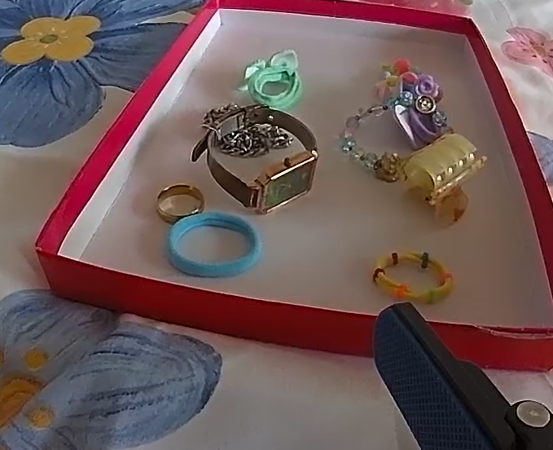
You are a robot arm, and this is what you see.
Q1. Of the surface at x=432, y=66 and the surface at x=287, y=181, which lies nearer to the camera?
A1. The surface at x=287, y=181.

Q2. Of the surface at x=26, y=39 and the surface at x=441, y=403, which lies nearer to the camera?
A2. The surface at x=441, y=403.

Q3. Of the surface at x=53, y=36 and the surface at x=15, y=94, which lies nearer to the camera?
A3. The surface at x=15, y=94.

